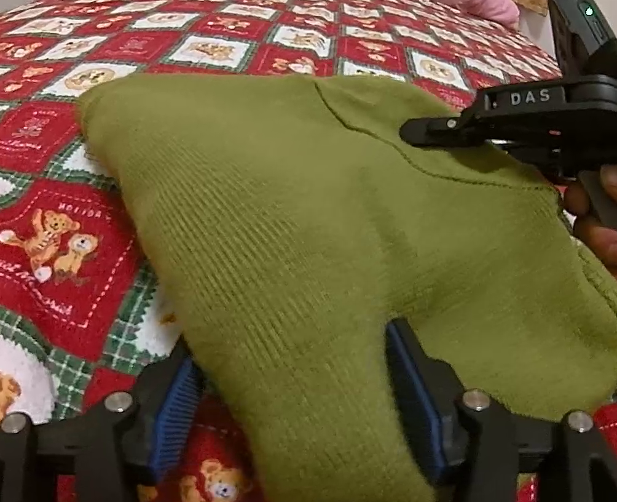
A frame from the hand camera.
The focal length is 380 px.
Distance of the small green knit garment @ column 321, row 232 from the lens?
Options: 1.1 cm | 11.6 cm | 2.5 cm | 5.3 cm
11.6 cm
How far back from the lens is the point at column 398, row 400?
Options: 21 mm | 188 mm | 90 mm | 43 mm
90 mm
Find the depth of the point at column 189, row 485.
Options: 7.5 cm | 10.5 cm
10.5 cm
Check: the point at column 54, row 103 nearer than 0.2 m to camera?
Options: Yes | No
No
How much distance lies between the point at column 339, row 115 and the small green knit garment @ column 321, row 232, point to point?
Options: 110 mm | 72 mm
110 mm
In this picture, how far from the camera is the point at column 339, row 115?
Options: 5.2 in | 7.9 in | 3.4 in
7.9 in
